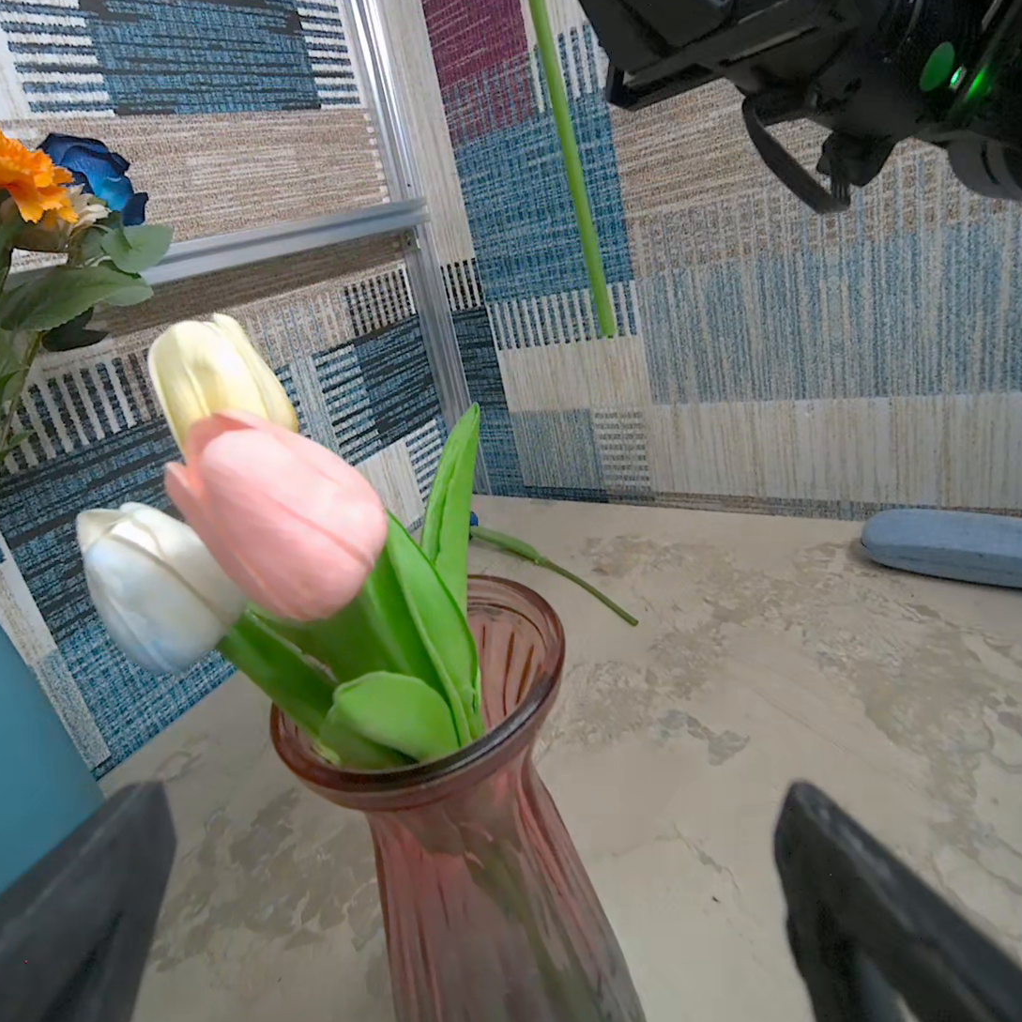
(1) After exchanging the two side halves of this picture, would the left half contain the white tulip at (166, 595)?
Solution: no
(2) To describe the pink tulip at (285, 512) compared to the blue case at (948, 543) in real life, which word is accurate, smaller or bigger?
Solution: smaller
